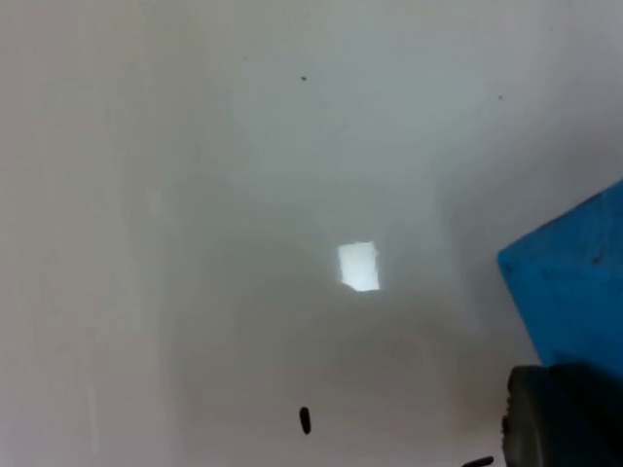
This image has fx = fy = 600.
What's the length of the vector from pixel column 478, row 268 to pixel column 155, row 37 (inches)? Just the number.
3.3

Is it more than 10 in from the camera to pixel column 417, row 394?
no

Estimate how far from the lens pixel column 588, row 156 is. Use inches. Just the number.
5.5

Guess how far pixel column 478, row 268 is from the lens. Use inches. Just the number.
5.3

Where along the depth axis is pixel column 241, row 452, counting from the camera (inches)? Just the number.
4.9

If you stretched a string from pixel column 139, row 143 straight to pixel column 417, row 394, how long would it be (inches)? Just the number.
3.1

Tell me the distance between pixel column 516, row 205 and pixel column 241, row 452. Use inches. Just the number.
3.2

